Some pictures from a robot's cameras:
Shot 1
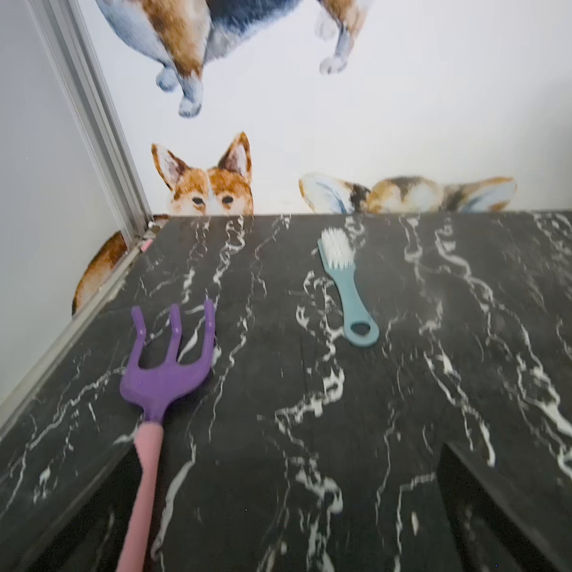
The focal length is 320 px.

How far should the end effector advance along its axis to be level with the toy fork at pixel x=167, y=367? 0.14 m
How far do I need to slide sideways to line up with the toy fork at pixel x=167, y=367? Left 0.10 m
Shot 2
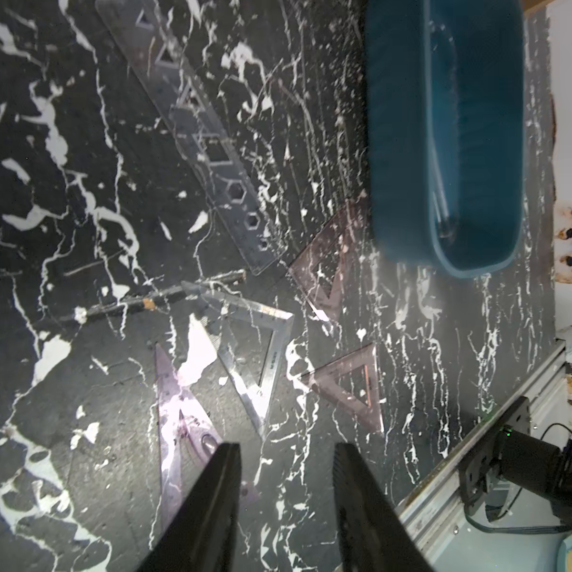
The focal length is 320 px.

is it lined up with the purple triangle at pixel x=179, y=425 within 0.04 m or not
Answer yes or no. No
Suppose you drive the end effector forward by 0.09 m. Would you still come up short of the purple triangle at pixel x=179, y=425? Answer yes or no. No
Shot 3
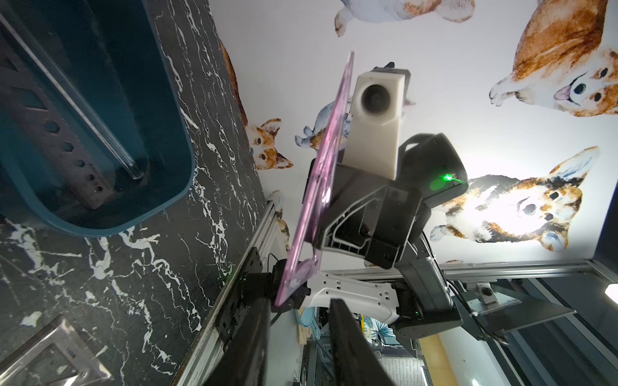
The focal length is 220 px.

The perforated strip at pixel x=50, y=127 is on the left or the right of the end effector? Left
